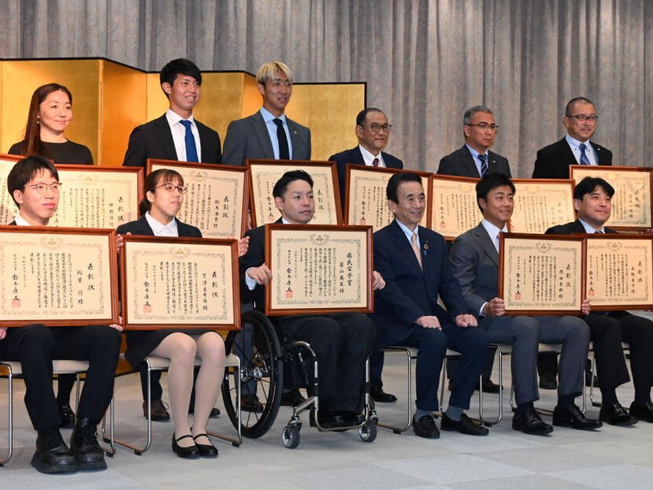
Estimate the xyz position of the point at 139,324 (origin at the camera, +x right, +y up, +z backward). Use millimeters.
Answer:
(-762, -322, -3748)

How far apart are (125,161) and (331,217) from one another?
1119mm

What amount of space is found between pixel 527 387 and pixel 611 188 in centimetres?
132

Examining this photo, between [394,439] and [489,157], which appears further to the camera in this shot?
[489,157]

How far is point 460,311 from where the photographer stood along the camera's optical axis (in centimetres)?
455

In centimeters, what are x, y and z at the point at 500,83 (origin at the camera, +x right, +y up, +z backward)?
(177, 164, -934)

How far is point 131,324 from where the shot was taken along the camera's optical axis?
3731 mm

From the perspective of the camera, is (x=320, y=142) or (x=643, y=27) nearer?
(x=320, y=142)

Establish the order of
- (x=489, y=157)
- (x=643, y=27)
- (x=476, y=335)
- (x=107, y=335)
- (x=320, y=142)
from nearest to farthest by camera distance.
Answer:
(x=107, y=335)
(x=476, y=335)
(x=489, y=157)
(x=320, y=142)
(x=643, y=27)

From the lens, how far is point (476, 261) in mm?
4700

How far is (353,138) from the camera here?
712 cm

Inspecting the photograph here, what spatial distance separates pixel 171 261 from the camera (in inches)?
152

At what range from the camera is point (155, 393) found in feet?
15.5

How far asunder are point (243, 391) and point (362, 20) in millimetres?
5040

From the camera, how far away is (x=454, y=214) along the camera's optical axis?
5278 mm

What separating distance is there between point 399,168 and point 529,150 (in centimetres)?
444

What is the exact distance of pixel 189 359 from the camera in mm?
3764

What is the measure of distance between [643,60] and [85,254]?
26.0 ft

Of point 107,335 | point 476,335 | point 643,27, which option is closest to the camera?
point 107,335

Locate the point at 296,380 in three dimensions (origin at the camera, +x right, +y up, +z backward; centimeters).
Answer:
(-13, -59, -402)

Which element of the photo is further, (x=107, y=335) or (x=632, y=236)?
(x=632, y=236)

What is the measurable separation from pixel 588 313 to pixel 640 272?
401 millimetres

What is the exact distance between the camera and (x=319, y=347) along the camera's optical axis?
13.0 ft
